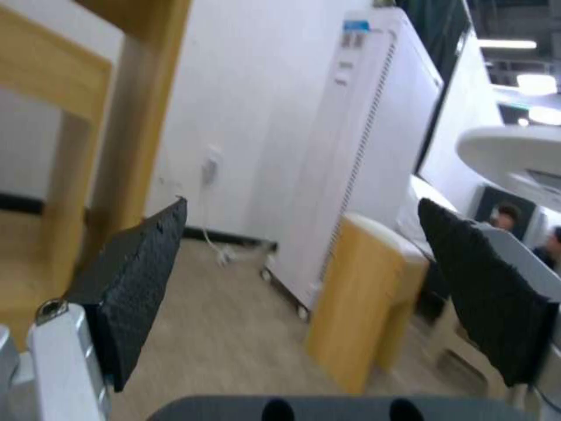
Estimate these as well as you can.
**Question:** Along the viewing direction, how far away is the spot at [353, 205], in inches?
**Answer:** 49.2 in

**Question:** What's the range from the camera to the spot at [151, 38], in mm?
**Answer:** 654 mm

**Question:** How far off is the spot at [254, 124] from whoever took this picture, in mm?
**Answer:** 1606 mm

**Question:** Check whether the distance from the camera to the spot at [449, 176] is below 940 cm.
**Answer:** Yes

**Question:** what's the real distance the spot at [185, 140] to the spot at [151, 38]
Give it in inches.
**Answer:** 29.1 in

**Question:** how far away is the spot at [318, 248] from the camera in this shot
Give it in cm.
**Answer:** 126.3 cm

